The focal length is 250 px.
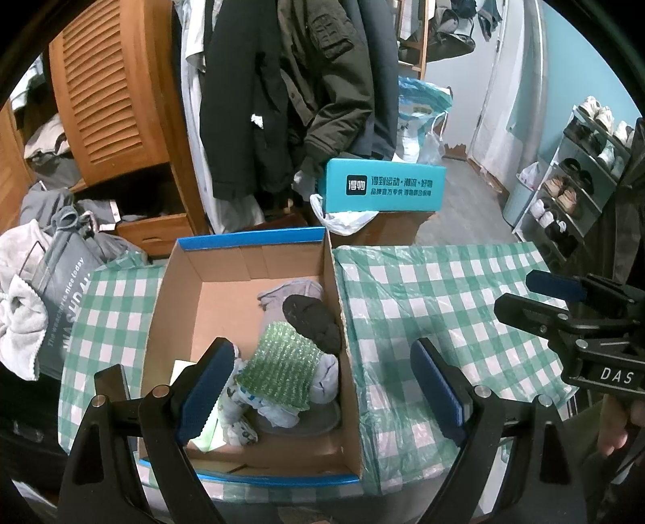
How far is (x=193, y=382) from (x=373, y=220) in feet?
2.083

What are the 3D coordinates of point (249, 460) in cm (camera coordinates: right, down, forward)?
(-9.2, 24.3, 24.1)

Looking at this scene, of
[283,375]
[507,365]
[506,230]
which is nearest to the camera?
[283,375]

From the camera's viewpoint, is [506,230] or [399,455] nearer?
[399,455]

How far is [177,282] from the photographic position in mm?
314

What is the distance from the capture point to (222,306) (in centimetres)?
38.1

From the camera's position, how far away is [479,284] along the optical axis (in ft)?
1.439

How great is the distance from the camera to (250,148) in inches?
21.02

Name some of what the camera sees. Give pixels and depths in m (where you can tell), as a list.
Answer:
- shoe rack (581,169)
- teal box (385,190): 0.589 m
- blue-rimmed cardboard box (250,242): 0.339 m
- green checked tablecloth (423,290): 0.422 m
- wooden louvred wardrobe (109,93)
- green bubbly cloth (282,363): 0.248 m

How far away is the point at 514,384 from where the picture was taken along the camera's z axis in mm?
302

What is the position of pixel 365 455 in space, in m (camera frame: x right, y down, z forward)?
(0.057, 0.233, 0.247)

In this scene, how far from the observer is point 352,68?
0.390 metres

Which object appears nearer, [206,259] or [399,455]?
[399,455]

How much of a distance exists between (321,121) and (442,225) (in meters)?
0.852

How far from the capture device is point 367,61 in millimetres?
380

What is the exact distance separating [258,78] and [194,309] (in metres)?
0.520

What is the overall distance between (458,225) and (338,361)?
1.142 m

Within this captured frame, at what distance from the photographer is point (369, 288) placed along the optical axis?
407mm
